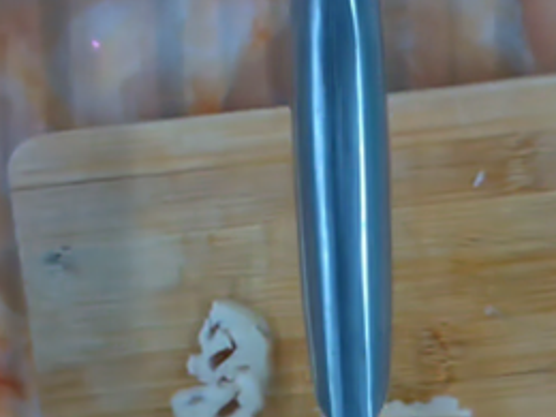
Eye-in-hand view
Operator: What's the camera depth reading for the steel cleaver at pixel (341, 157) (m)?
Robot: ~0.156 m
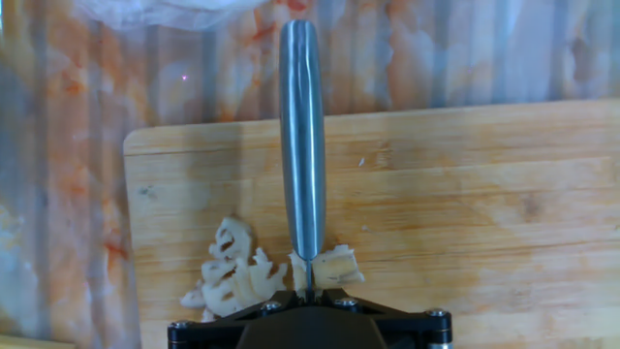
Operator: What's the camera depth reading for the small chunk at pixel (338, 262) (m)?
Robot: ~0.292 m
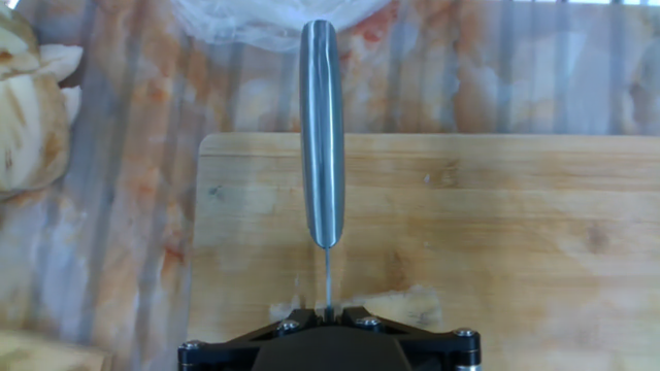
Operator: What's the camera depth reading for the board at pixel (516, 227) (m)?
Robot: ~0.307 m
